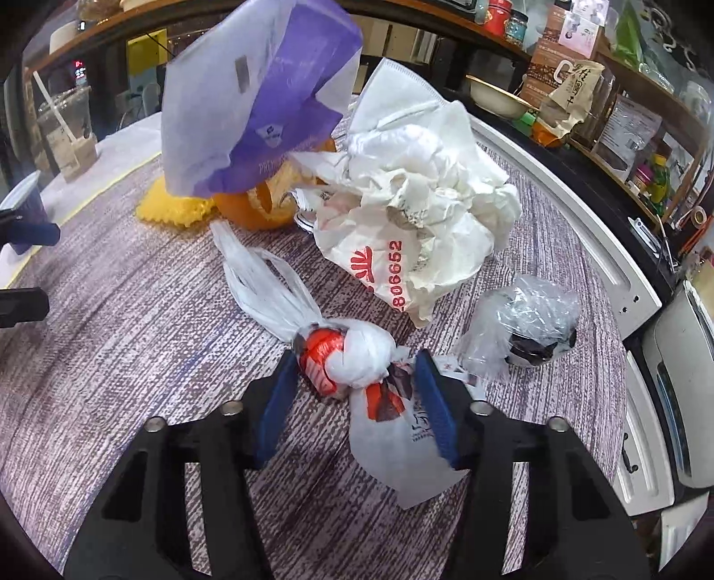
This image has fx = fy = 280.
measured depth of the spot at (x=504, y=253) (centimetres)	21.1
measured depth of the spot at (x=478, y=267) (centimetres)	12.2
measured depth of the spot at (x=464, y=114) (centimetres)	12.0
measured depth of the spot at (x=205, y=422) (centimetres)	6.6
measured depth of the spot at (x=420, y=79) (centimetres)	16.1
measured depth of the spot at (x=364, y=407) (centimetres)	10.8
